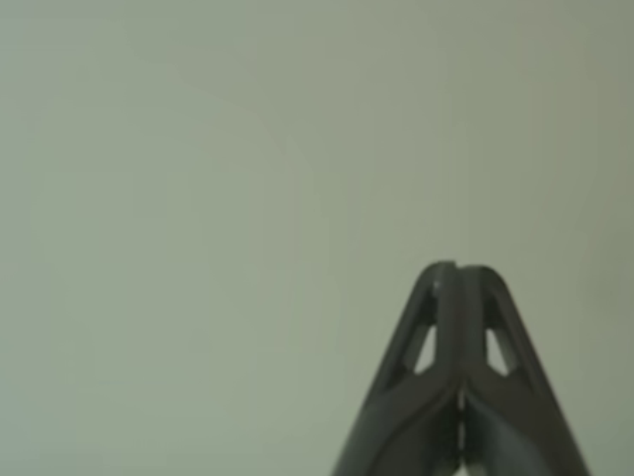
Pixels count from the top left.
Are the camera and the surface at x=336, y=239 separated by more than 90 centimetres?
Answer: No
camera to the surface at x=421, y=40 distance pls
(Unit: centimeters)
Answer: About 60.0 centimetres from the camera.
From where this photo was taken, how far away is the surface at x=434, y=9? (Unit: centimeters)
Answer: Depth: 58.6 centimetres.
